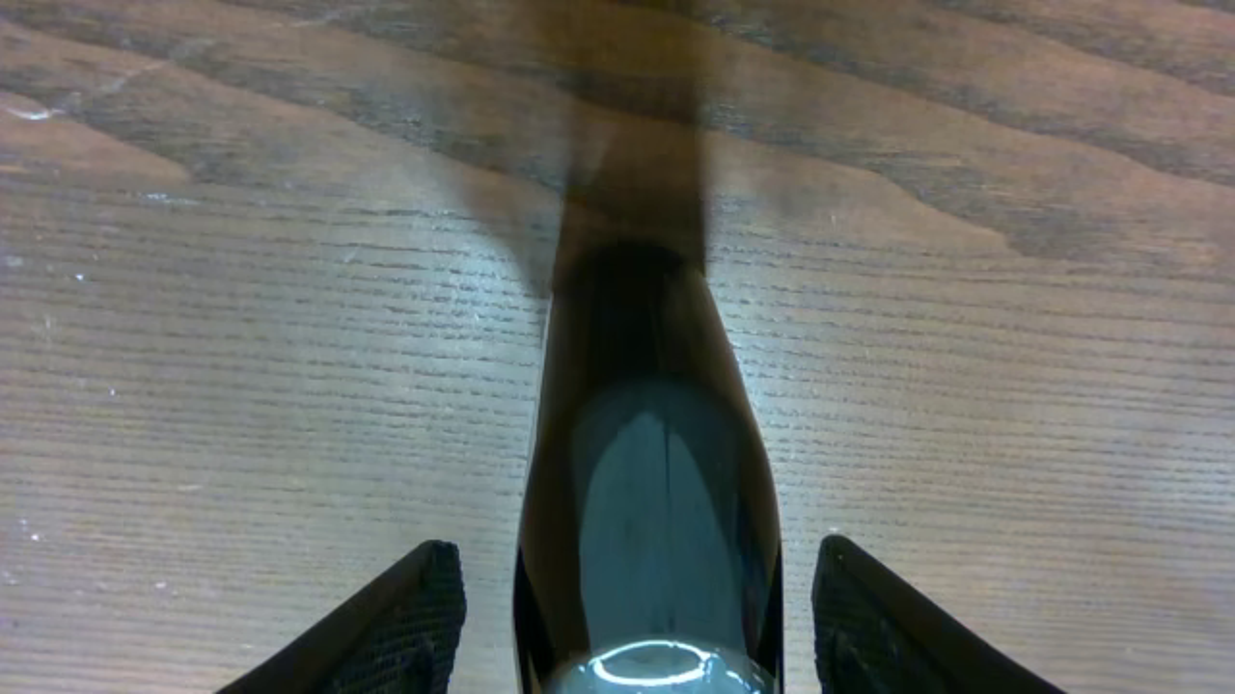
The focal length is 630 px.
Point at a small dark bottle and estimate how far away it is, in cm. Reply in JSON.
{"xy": [649, 531], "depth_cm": 6.7}
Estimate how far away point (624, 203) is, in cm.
12.2
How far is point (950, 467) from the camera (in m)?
0.161
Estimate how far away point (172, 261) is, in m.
0.125
